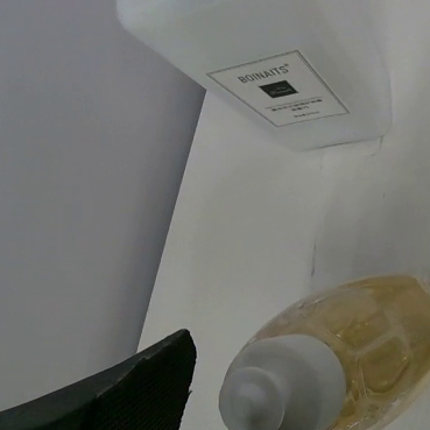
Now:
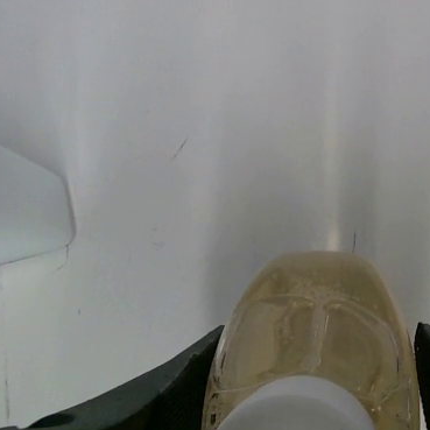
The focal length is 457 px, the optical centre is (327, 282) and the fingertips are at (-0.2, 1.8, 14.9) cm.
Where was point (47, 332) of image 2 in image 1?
[353, 209]
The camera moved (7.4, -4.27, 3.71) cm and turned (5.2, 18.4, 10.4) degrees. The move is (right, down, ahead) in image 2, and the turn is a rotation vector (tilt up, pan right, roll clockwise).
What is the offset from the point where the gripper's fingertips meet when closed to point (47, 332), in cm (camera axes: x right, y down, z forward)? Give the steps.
Match in image 1: (353, 209)
Lens distortion: small
With the camera's turn undone = (353, 209) rotated by (-5.2, -18.4, -10.4) degrees = (194, 259)
Parallax in x = 194 - 47 = 147 px
Pixels from centre = 194 - 327 = -133 px
Depth = (focal length * move right - pixels from centre * move ahead) / parallax = (457 * 7.4 - (-133) * 3.71) / 147 = (3381.8 - (-493.43)) / 147 = 3875.23 / 147 = 26.4 cm
Right of the camera ~ -16.5 cm
Down from the camera ~ 2.9 cm
From the fingertips = (right, down, depth) - fingertips = (-16.5, 2.9, 26.4) - (-0.2, 1.8, 14.9) = (-16.3, 1.1, 11.5) cm
Between the fingers? no
